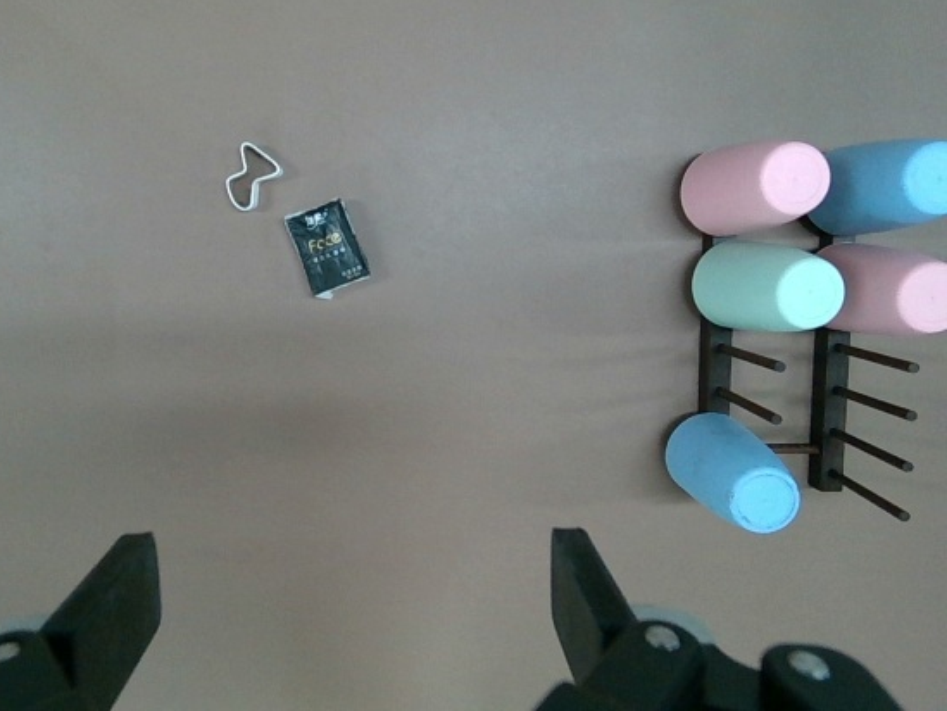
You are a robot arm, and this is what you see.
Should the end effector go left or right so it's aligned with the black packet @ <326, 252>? Left.
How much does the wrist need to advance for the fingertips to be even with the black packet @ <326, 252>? 42.4 cm.
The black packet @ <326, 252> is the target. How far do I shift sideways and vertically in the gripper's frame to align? Left by 4.8 cm, up by 5.2 cm.
